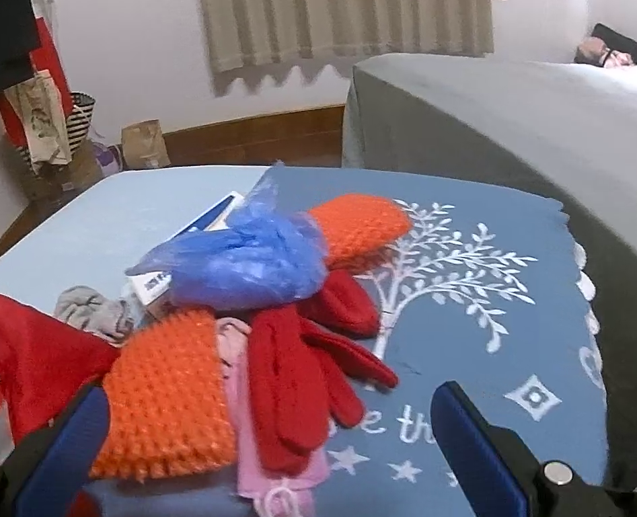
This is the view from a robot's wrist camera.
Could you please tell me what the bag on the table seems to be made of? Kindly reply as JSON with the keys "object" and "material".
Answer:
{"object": "bag", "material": "thin plastic"}
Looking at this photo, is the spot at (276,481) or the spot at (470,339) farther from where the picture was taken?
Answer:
The spot at (470,339).
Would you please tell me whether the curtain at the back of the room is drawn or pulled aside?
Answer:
Drawn closed
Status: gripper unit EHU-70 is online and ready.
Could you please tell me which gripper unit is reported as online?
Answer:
The gripper unit reported as online is EHU-70.
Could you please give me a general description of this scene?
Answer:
A table with a blue cover printed with a white tree holds a pile of items, including red gloves, bumpy orange pieces and a crumpled blue bag. Behind it are a large grey-covered surface that looks like a bed, a beige curtain and some bags in the corner. Two dark gripper fingers show at the bottom of the view.
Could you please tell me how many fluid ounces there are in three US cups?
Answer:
24 US fluid ounces
